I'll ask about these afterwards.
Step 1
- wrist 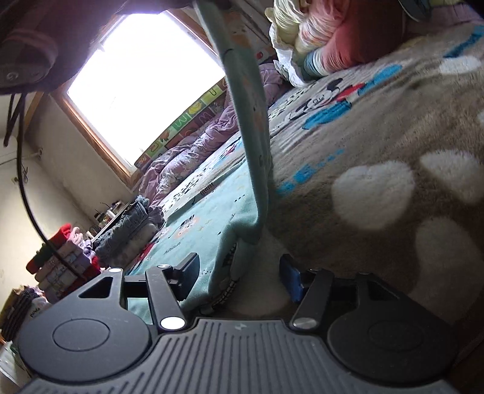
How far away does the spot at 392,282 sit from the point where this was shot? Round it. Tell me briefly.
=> Close to 9 cm.
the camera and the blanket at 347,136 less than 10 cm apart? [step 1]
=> no
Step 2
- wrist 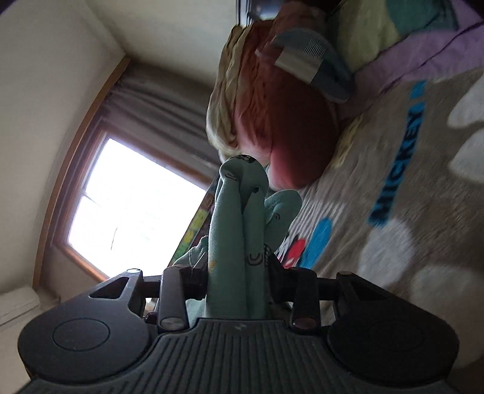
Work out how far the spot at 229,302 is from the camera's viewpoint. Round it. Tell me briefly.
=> The spot at 229,302 sits about 9 cm away.
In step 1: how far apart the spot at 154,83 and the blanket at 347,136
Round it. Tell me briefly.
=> My estimate is 200 cm.
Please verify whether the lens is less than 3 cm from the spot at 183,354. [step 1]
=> no
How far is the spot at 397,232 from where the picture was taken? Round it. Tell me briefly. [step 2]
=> I'd estimate 15 cm.
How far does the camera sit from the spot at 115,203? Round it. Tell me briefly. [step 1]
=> Approximately 202 cm.
